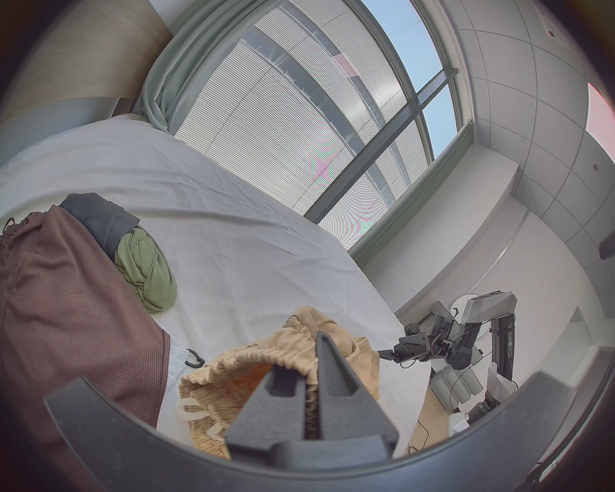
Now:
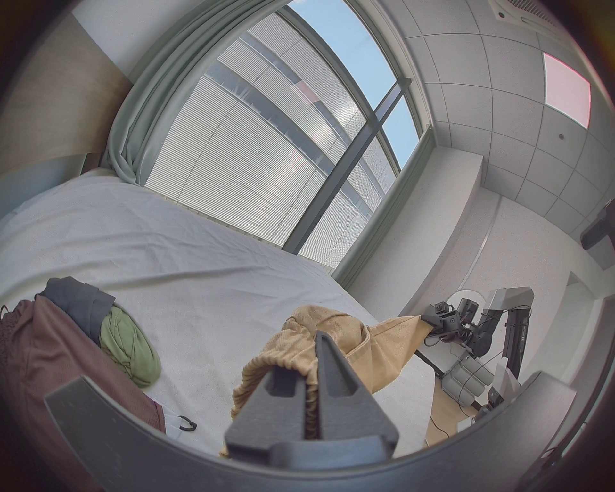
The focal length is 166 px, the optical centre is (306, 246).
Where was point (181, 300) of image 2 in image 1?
[206, 237]
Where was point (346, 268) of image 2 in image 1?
[362, 248]
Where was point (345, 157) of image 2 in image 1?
[377, 139]
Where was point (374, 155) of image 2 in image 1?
[407, 141]
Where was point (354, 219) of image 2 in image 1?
[375, 203]
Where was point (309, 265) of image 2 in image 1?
[328, 236]
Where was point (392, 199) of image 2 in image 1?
[418, 189]
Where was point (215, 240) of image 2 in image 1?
[240, 195]
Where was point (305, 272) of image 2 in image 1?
[324, 241]
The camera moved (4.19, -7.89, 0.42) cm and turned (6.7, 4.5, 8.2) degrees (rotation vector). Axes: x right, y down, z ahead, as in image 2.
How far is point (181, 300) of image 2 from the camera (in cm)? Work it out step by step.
In image 1: (206, 237)
Lens distortion: too large to triangulate
Estimated depth ≈ 34.6 cm
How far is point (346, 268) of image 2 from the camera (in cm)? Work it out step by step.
In image 1: (362, 248)
Lens distortion: small
With the camera's turn undone = (362, 248) rotated by (-6.7, -4.5, -8.2) degrees = (349, 260)
Parallax in y = 260 − 268 = -8 px, too small to triangulate
Estimated depth ≈ 198.4 cm
